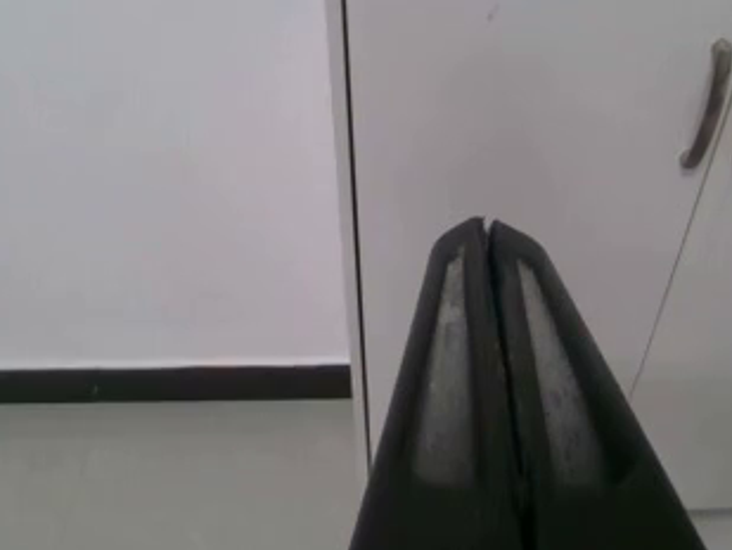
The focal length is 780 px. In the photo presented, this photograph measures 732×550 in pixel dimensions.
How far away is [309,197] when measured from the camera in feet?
3.242

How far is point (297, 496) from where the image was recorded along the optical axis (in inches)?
45.07

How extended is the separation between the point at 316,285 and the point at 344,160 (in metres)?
0.555

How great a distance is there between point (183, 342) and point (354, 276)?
2.030 feet

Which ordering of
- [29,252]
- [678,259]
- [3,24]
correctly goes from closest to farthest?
1. [678,259]
2. [3,24]
3. [29,252]

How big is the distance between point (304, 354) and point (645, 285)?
0.642m

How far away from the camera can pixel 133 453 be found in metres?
1.202

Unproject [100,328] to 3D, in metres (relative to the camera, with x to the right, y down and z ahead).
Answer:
(-0.386, 0.078, 1.166)

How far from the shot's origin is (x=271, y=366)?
1207mm

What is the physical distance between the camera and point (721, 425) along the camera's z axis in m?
0.817

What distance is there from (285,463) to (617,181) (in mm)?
763

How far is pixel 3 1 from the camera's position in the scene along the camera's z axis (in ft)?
2.708

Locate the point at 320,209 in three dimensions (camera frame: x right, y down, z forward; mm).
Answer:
(-54, -81, 970)

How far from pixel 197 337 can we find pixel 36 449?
305mm

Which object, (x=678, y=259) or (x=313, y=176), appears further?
(x=313, y=176)

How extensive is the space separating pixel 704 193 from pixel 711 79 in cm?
10.6

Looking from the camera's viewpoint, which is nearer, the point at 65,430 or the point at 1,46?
the point at 1,46

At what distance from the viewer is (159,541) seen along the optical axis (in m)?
1.104

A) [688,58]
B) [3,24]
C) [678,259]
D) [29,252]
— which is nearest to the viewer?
[688,58]

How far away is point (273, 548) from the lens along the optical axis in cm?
109.3

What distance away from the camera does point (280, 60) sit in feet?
2.816

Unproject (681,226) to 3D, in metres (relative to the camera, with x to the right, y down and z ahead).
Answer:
(0.257, -0.040, 0.615)

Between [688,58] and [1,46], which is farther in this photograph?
[1,46]
